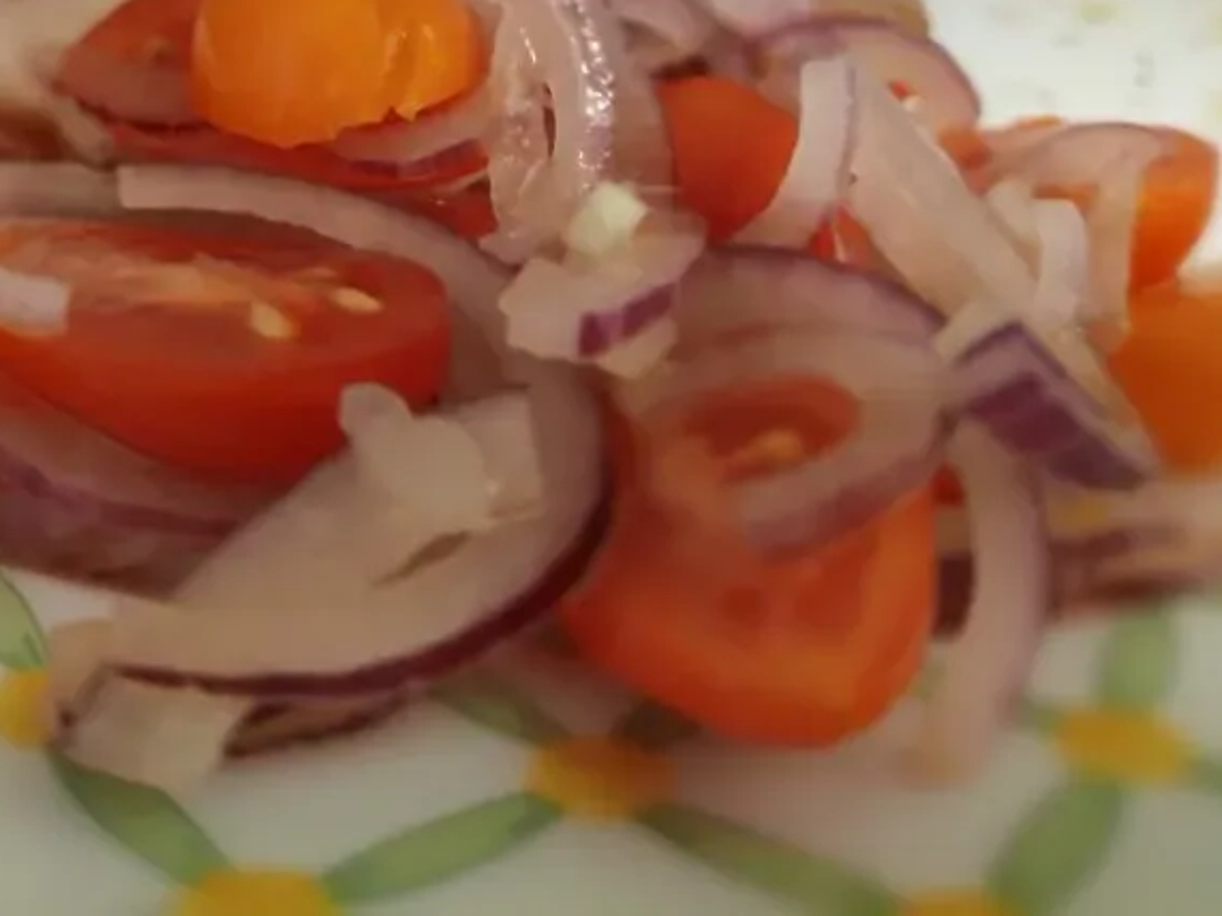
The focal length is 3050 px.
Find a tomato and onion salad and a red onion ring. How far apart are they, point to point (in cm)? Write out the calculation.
Tomato and onion salad: at (396, 307), depth ≈ 22.7 cm
Red onion ring: at (341, 591), depth ≈ 21.0 cm
Difference in the image plane ≈ 1.9 cm
Depth difference = 22.7 − 21.0 = 1.7 cm
Total distance = √(difference in the image plane² + depth difference²) = √(1.9² + 1.7²) = 2.5 cm
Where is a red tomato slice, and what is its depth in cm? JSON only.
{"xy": [219, 337], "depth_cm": 22.3}
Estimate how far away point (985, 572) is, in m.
0.218
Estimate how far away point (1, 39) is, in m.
0.260
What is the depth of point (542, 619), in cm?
21.2
